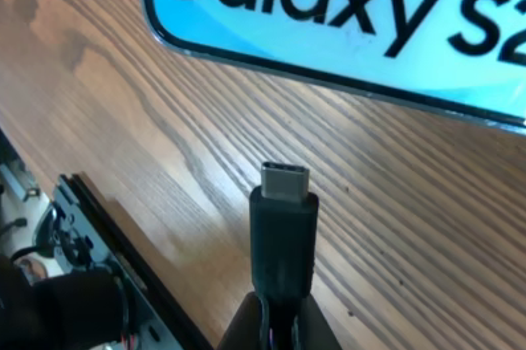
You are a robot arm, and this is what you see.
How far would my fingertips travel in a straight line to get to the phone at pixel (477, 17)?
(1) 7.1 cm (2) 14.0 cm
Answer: (1)
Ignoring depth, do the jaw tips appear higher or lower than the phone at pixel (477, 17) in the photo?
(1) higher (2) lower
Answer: (2)
